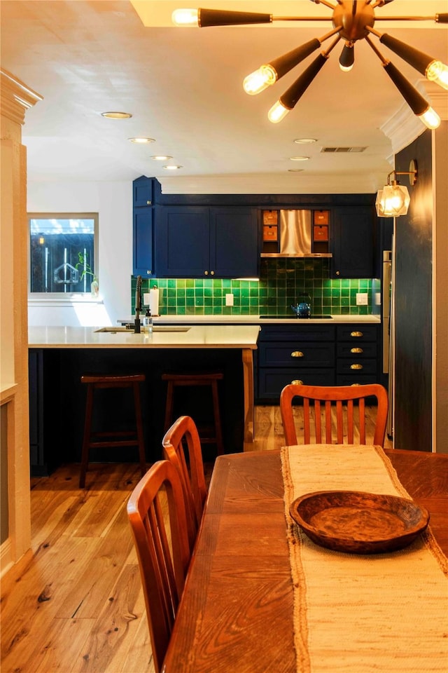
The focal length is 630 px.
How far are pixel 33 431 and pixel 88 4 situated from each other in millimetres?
2793

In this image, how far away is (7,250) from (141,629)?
173 cm

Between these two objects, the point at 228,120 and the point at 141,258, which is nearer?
the point at 228,120

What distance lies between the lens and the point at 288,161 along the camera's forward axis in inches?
227

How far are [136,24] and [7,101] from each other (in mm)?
697

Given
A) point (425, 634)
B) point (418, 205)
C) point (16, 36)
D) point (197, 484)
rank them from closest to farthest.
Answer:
point (425, 634) < point (197, 484) < point (16, 36) < point (418, 205)

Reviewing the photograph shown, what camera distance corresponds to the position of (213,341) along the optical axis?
165 inches

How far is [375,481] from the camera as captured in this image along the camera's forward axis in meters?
1.89

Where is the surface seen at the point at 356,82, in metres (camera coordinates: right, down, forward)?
(0.69, -1.32, 3.27)

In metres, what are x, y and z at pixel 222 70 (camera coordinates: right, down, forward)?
(-0.01, -1.31, 3.09)

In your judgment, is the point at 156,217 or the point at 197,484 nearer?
the point at 197,484

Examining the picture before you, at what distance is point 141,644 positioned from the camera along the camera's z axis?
230 cm

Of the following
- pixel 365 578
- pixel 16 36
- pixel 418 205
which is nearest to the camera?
pixel 365 578

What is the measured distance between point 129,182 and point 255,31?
4678mm

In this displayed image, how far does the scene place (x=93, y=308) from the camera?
7223 millimetres

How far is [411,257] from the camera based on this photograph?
12.7 feet

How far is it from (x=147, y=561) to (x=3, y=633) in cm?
152

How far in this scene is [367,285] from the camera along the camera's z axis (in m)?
7.21

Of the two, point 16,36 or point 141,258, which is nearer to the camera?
point 16,36

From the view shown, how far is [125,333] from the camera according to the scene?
4.91m

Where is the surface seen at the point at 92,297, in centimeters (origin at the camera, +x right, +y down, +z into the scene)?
(-151, -45, 722)

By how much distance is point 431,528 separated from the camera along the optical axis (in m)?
1.53

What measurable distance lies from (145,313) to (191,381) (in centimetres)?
305
